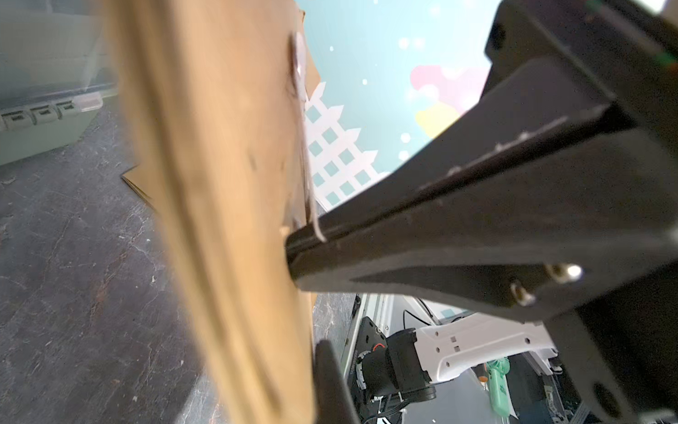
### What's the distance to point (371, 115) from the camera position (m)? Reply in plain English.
Point (371, 115) lies at roughly 0.66 metres from the camera.

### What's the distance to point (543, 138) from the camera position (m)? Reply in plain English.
Point (543, 138) lies at roughly 0.07 metres from the camera.

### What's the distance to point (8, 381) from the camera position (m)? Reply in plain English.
Point (8, 381) lies at roughly 0.24 metres from the camera.

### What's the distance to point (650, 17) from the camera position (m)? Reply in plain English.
Point (650, 17) lies at roughly 0.08 metres from the camera.

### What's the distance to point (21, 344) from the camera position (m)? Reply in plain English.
Point (21, 344) lies at roughly 0.25 metres from the camera.

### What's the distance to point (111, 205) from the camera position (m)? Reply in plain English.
Point (111, 205) lies at roughly 0.35 metres from the camera.

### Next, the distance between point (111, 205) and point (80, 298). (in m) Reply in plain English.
Taking depth into account, point (111, 205) and point (80, 298) are 0.11 metres apart.

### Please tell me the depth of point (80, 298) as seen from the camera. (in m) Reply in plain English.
The estimated depth of point (80, 298) from the camera is 0.29 metres.

